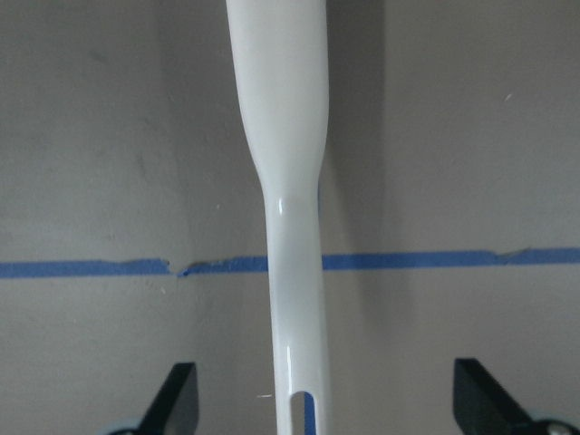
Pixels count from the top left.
point (505, 285) distance to camera (meters) = 0.248
camera-to-point (506, 306) distance (meters) = 0.252
real distance point (124, 372) to point (559, 383) (meters) = 0.277
farther-by point (559, 383) vs point (406, 61) (meters) = 0.051
point (566, 348) depth value (meters) = 0.259
d(point (506, 306), point (505, 285)) (meters) = 0.014
viewer distance to point (124, 372) (meters) = 0.263
